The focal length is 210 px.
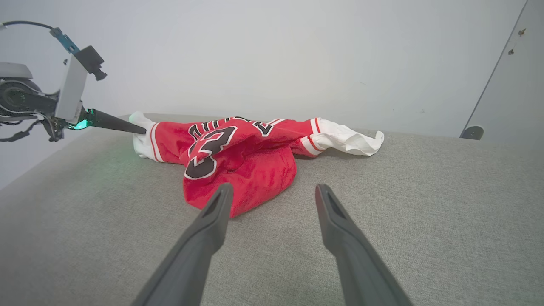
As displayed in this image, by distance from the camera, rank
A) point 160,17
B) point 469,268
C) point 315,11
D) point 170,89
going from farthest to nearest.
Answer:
point 170,89 > point 160,17 > point 315,11 > point 469,268

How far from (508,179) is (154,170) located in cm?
51.0

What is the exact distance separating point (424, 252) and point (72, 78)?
456mm

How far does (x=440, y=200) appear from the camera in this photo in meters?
0.244

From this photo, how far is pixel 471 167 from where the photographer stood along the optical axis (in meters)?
0.282

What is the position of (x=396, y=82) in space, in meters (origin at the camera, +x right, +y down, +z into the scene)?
(0.287, -0.162, 0.477)

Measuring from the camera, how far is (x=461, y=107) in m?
0.464

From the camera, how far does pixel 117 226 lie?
0.274 m

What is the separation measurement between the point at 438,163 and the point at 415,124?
10.86 inches

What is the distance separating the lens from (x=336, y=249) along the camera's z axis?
8.0 cm

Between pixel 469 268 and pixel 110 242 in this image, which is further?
pixel 110 242

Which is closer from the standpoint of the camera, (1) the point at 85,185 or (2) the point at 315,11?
(1) the point at 85,185

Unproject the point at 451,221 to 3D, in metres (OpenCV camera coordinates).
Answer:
(0.195, 0.074, 0.223)

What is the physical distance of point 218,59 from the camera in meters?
0.575

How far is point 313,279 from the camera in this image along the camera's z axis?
0.196m

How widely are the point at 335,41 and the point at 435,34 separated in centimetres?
19.1

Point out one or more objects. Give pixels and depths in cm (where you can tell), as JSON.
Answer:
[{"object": "pale wall", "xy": [272, 55], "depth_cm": 53.2}, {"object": "grey panel", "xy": [514, 85]}]

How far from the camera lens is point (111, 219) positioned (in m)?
0.284
